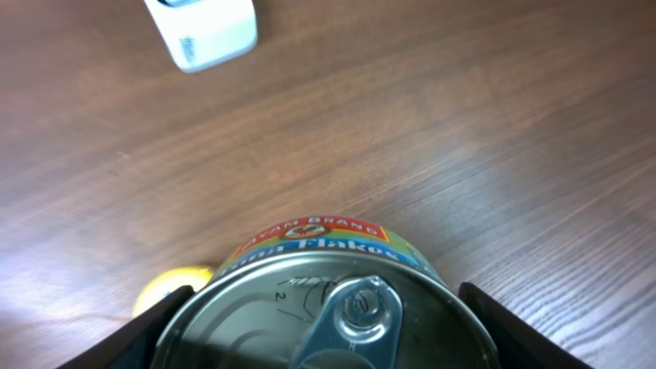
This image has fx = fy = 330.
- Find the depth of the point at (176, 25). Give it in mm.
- 293 millimeters
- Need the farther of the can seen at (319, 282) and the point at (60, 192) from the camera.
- the point at (60, 192)
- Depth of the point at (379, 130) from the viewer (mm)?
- 378 millimeters
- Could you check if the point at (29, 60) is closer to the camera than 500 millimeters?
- yep
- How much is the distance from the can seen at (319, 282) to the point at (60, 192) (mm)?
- 329 millimeters
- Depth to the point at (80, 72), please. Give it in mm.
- 325 millimeters
